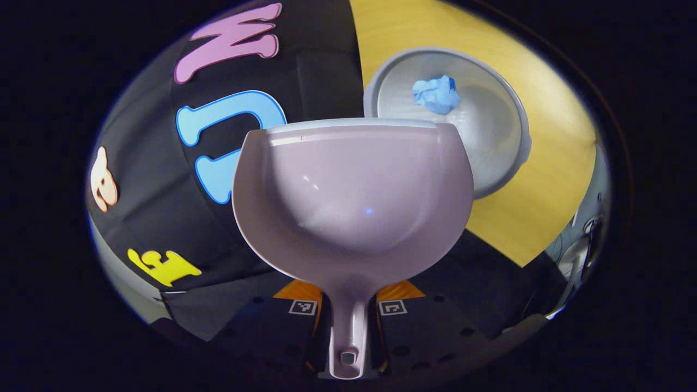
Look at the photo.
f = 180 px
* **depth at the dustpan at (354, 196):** 13.5 cm
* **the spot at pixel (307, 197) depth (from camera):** 13.7 cm
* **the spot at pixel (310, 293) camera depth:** 9.0 cm
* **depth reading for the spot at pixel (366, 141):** 13.0 cm
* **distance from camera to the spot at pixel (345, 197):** 13.6 cm
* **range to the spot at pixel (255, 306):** 6.1 cm
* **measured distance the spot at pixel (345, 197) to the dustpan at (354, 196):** 0.7 cm
